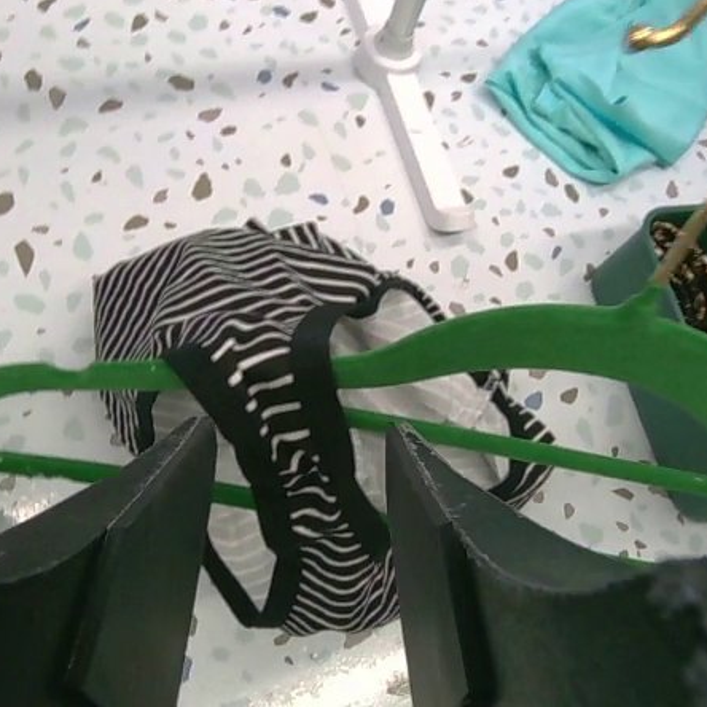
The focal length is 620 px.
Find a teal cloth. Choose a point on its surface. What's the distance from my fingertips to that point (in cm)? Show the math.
Where the fingertips would meet: at (298, 432), depth ≈ 14.8 cm
Teal cloth: at (612, 110), depth ≈ 54.8 cm
Ahead = object depth - fingertip depth = 54.8 - 14.8 = 40.0 cm
Right of the fingertips ≈ 25.6 cm
Down from the fingertips ≈ -22.0 cm
Straight-line distance = √(ahead² + right² + down²) = √(40.0² + 25.6² + (-22.0)²) = 52.3 cm
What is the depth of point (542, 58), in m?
0.592
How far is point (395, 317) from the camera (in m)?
0.362
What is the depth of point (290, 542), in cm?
23.1
